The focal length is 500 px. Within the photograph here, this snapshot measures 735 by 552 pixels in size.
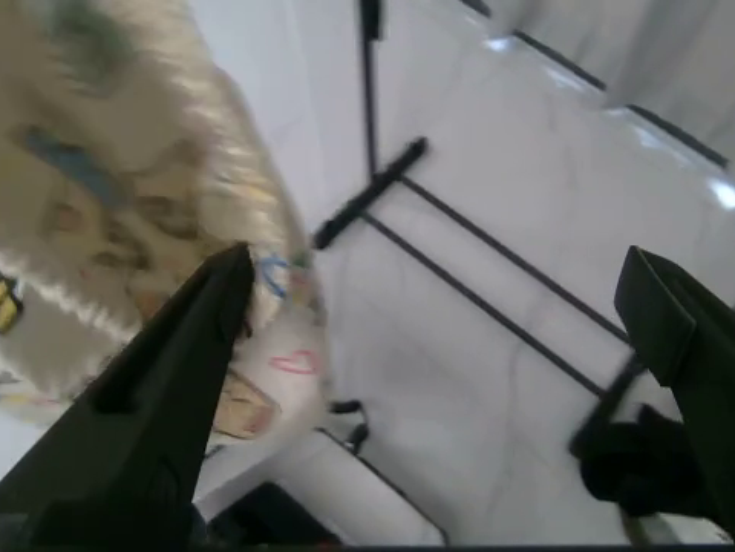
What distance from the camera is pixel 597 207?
1204 mm

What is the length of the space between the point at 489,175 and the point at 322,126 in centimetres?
46.2

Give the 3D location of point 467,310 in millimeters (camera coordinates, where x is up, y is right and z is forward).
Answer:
(-77, 226, 1104)

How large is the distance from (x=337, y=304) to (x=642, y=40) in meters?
0.98

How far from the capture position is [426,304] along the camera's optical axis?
1.11m

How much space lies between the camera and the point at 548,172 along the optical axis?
1253 millimetres

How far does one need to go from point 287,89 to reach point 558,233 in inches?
32.65

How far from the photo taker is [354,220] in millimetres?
1189

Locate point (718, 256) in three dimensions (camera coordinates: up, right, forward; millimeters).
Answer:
(46, 849, 1134)

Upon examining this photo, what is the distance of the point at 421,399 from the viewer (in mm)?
1026

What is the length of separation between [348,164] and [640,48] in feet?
2.58

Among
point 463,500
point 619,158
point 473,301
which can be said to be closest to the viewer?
point 463,500

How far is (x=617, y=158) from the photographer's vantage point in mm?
1263

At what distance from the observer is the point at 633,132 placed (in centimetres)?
129.7

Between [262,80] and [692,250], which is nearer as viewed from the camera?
[692,250]

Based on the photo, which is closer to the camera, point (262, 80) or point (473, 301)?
point (473, 301)

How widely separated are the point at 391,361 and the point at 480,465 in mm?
276

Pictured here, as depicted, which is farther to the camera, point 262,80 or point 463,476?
point 262,80

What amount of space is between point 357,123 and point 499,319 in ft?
2.12

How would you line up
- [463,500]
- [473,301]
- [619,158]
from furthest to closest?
[619,158]
[473,301]
[463,500]

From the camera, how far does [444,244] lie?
1175 millimetres

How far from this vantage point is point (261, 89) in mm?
1390

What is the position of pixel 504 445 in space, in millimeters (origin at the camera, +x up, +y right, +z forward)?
(-342, 277, 981)
